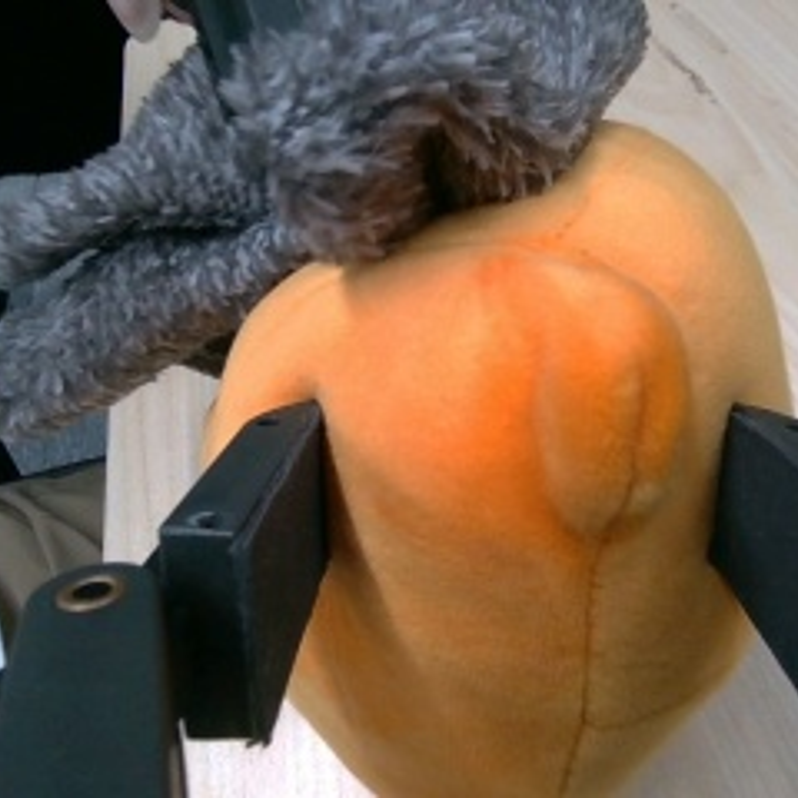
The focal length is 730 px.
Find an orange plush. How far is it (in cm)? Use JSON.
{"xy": [527, 360], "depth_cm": 9.3}
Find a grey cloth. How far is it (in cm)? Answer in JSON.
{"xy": [407, 111], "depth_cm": 9.7}
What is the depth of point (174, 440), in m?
0.230
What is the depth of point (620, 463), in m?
0.079
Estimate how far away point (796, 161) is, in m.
0.286
